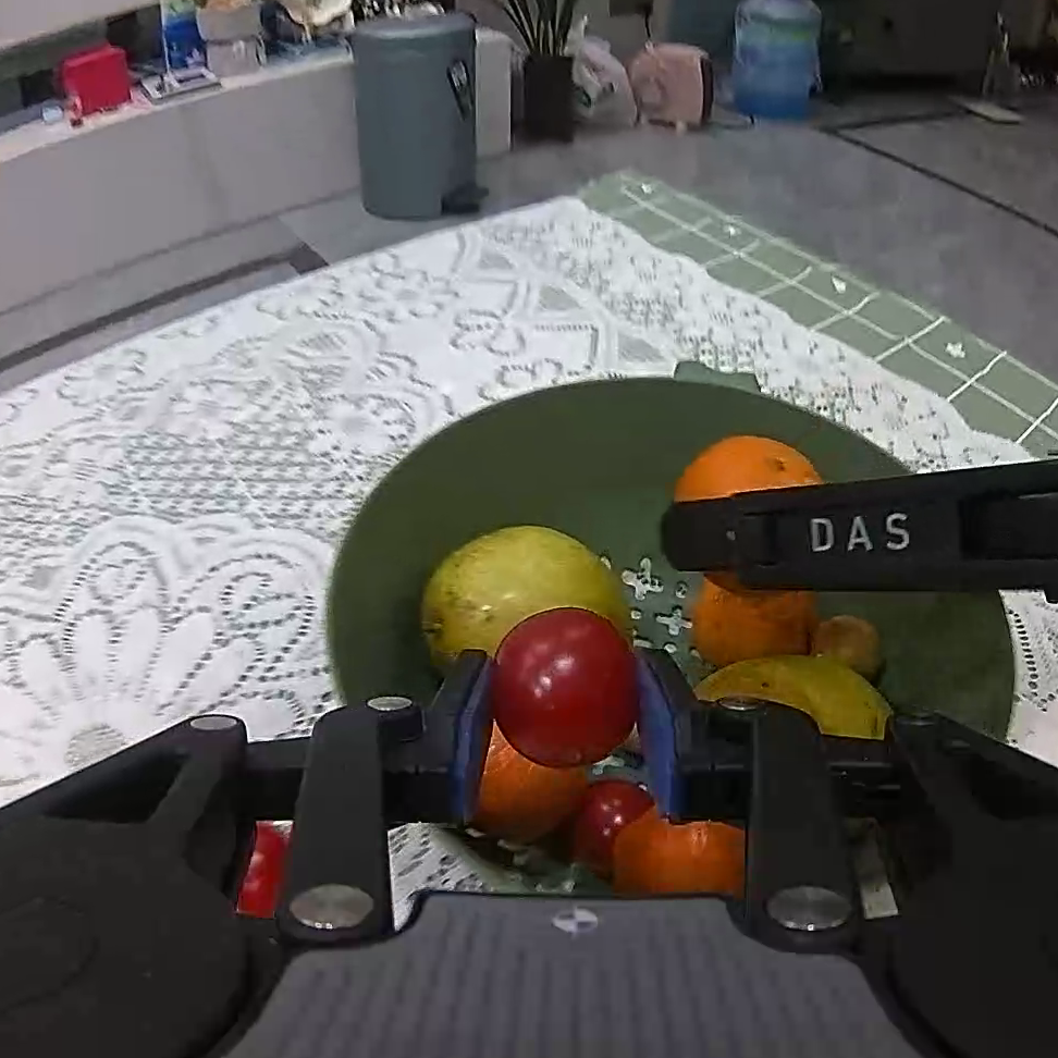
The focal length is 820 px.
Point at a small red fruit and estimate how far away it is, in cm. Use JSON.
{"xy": [566, 666], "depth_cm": 14.6}
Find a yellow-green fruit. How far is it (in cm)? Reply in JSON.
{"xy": [512, 574], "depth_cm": 25.0}
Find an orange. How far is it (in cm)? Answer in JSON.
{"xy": [656, 858], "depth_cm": 18.6}
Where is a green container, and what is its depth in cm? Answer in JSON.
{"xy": [590, 460], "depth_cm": 30.3}
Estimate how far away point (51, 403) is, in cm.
41.6
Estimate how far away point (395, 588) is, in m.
0.247
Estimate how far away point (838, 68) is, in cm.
242.4
